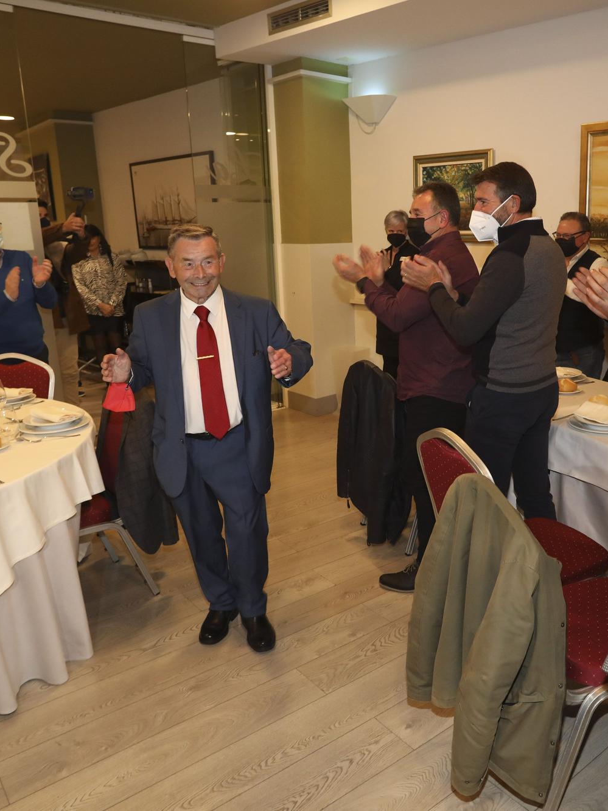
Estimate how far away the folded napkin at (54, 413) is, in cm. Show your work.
Edge pixels: (28, 416), (84, 413)
Real size: about 24.0 cm
Apparent size = sqrt((84 - 28)^2 + (416 - 413)^2) = 56 px
Focal length: about 680 px
Depth = focal length * real size / apparent size = 680 * 24.0 / 56 = 291.4 cm
